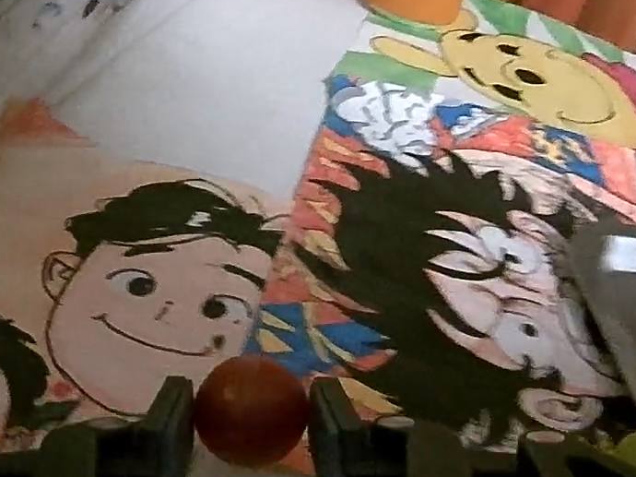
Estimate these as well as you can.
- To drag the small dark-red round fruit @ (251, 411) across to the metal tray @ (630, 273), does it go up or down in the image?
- Up
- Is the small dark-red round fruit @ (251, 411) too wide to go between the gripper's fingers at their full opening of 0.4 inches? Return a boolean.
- True
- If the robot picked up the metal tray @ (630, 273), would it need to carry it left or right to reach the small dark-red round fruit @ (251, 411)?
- Left
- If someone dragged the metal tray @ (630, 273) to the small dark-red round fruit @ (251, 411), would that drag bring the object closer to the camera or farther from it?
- Closer
